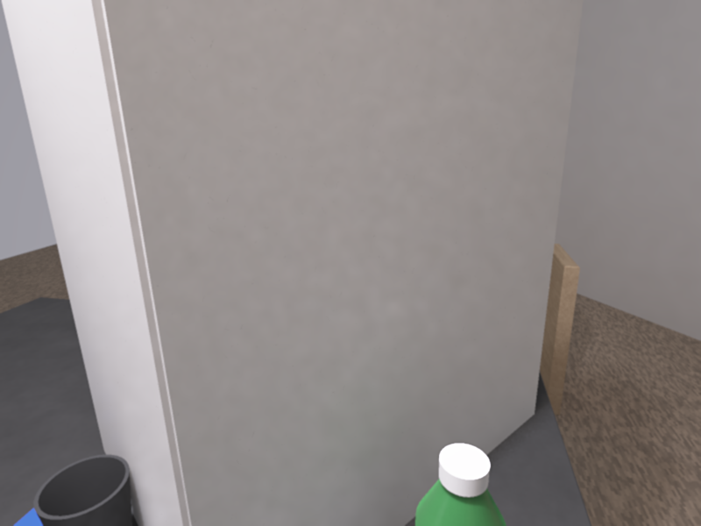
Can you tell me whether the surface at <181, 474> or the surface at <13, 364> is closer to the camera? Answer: The surface at <181, 474> sits closer.
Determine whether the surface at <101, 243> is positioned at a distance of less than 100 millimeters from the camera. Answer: no
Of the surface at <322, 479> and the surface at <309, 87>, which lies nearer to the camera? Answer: I'd say the surface at <309, 87>.
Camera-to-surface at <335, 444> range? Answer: The camera is 319 millimeters from the surface at <335, 444>.
